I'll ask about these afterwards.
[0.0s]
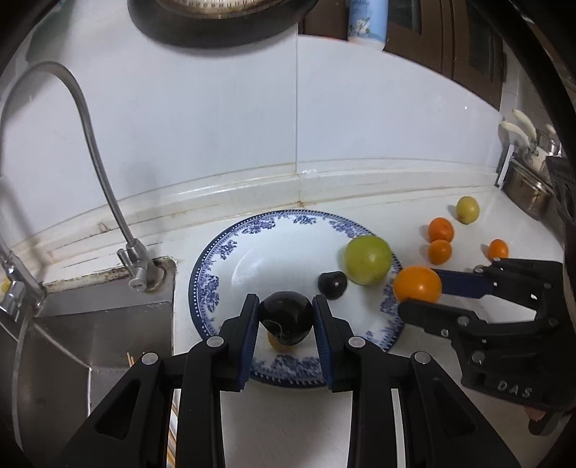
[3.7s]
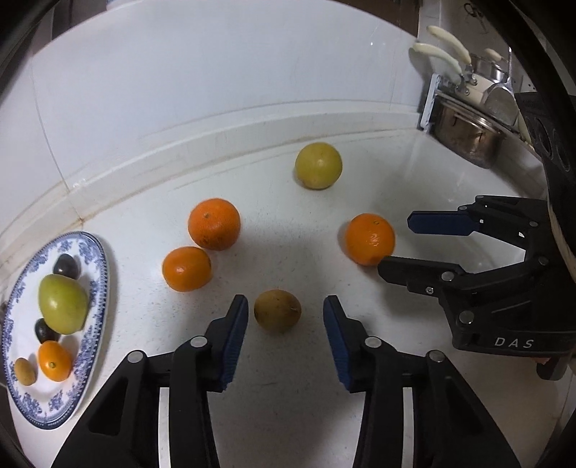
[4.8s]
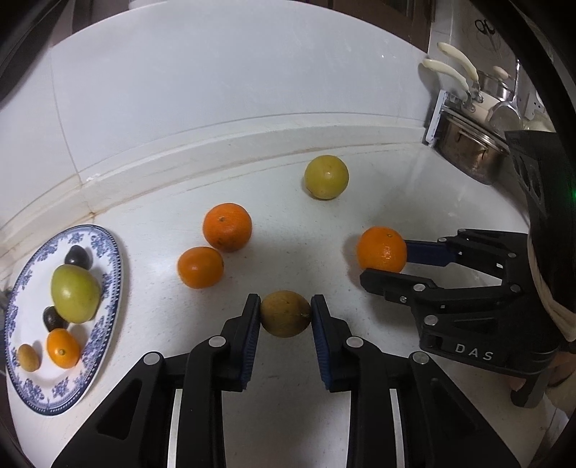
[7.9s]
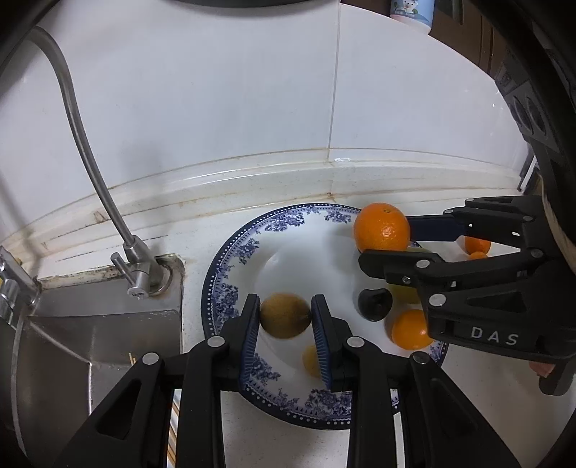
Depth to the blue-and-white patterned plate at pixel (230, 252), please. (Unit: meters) 0.198 meters
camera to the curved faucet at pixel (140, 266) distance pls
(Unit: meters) 0.170 meters
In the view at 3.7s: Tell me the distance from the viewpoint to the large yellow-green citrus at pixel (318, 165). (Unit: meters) 0.201 meters
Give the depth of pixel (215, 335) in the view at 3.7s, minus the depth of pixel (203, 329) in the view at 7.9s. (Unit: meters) -0.065 meters
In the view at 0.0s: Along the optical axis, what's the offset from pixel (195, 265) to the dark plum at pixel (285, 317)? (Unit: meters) -0.112 meters
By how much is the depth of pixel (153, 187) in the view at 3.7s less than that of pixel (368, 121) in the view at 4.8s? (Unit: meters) 0.115 meters
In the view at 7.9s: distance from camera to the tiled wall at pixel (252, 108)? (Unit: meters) 0.192 meters
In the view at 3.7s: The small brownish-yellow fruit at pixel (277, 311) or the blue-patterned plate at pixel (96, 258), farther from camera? the blue-patterned plate
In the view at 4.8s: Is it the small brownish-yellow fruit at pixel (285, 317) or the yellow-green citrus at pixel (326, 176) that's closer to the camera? the small brownish-yellow fruit
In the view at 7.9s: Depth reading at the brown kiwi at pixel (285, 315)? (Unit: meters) 0.103 meters
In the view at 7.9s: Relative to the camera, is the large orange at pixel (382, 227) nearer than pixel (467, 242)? yes
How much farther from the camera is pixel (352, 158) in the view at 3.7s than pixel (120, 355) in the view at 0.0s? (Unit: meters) 0.122 meters
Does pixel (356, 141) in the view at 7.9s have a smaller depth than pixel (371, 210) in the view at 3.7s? no
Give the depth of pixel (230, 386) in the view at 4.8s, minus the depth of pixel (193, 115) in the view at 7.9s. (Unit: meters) -0.117 meters
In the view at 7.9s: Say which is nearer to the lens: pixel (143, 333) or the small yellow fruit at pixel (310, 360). the small yellow fruit at pixel (310, 360)
